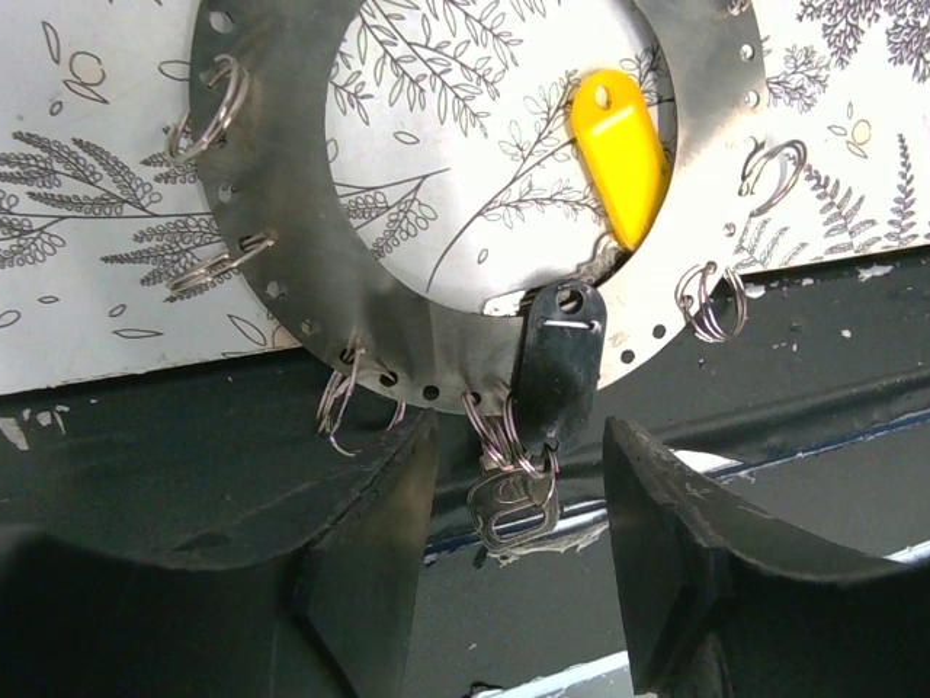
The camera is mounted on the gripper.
measured depth of the yellow key: 156 millimetres
true length of the yellow key: 41 millimetres
